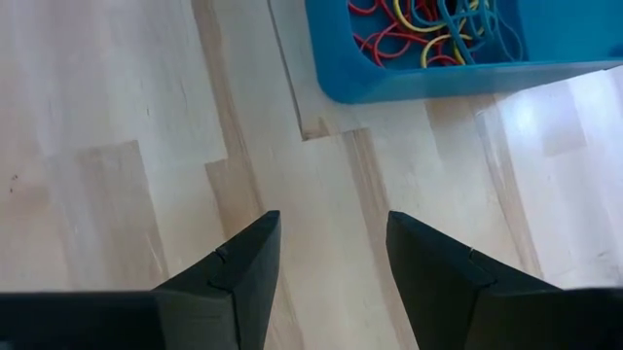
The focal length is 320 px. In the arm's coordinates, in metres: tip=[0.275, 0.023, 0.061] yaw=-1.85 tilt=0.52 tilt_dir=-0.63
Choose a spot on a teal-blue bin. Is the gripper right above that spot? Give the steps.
Teal-blue bin: pixel (569, 29)
Where the gripper would land: (303, 223)
Error right in the picture ≈ 0.190 m
Error up in the picture ≈ 0.136 m
Picture right, in the arm's axes = (cos(yaw), sin(yaw)) = (cos(-1.85), sin(-1.85)) = (-0.276, -0.961)
Picture up, in the arm's axes = (-sin(yaw), cos(yaw)) = (0.961, -0.276)
Move = error right × picture right + error up × picture up = 0.190 × (-0.276, -0.961) + 0.136 × (0.961, -0.276) = (0.078, -0.220) m
New position = tip + move = (0.275, 0.023) + (0.078, -0.220) = (0.353, -0.197) m
Distance to move = √(0.078² + (-0.220)²) = 0.233 m
Lined up (within 0.02 m)? 0.233 ≥ 0.02, so no
